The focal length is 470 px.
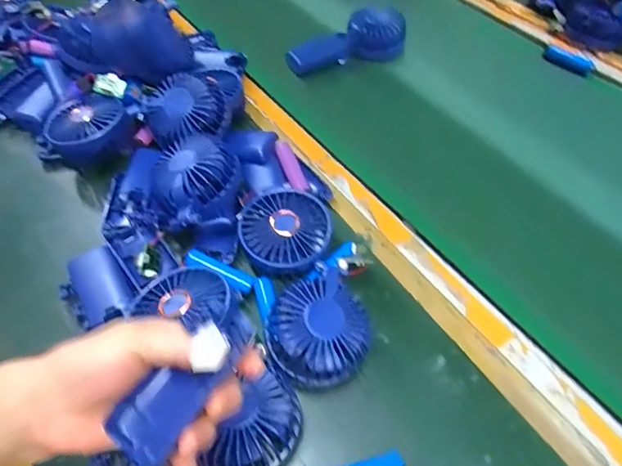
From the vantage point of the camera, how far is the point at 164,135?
0.52 meters

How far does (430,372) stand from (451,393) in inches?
0.91

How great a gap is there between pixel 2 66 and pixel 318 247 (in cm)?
53.7

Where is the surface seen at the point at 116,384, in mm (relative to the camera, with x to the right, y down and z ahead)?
(-108, 84, 262)

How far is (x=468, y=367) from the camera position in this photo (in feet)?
1.31

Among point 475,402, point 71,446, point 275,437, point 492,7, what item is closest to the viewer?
point 71,446

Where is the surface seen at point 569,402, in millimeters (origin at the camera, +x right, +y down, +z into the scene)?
(207, 136, 378)

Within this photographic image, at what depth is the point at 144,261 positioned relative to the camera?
439 millimetres

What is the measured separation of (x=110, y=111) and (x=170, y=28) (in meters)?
0.16

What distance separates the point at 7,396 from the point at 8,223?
1.052 ft

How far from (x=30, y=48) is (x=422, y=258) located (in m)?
0.61

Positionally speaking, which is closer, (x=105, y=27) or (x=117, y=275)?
(x=117, y=275)

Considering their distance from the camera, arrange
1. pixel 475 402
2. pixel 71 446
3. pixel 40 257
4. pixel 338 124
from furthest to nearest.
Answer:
pixel 338 124 → pixel 40 257 → pixel 475 402 → pixel 71 446

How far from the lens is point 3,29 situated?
65.7 cm

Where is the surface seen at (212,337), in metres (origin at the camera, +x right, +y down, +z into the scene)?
(-0.058, 0.062, 0.280)

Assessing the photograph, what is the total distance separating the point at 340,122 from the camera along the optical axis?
99.5 cm

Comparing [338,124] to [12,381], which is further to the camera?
[338,124]

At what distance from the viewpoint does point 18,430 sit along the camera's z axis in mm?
253

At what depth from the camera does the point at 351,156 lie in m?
1.04

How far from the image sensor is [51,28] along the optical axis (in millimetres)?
659

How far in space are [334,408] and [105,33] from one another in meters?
0.57

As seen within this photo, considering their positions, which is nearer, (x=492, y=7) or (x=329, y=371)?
(x=329, y=371)

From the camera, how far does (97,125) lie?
523mm
